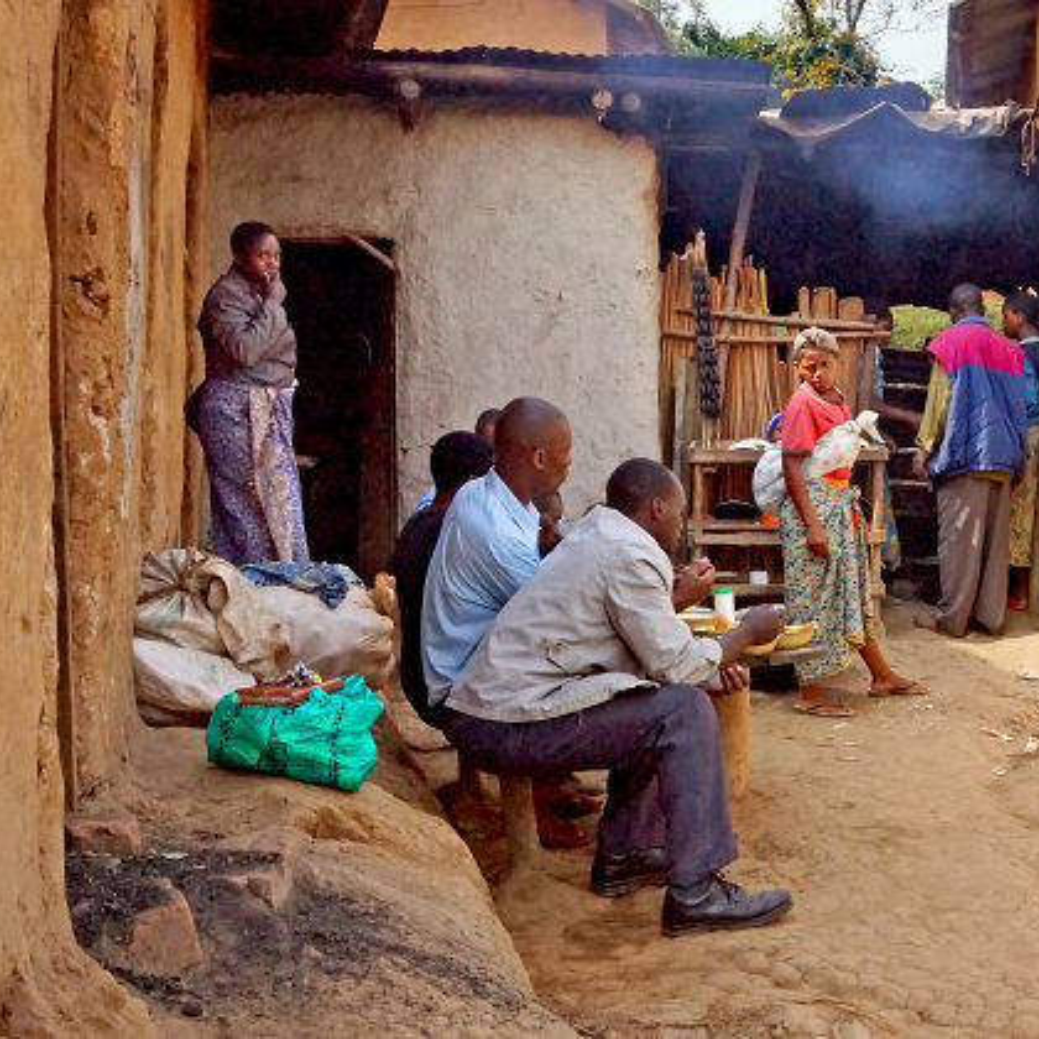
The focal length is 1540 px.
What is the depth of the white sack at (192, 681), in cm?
483.2
